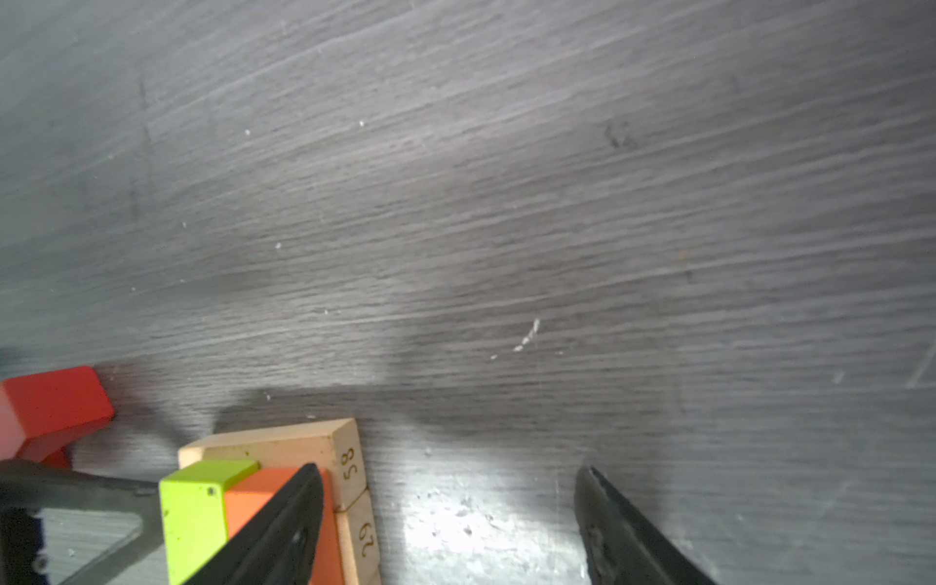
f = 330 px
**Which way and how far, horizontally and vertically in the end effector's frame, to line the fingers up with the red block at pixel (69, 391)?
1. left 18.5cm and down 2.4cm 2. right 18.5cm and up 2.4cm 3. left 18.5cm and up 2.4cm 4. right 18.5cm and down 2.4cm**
1

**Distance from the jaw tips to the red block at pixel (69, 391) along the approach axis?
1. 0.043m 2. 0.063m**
2

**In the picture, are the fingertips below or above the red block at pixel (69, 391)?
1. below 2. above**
1

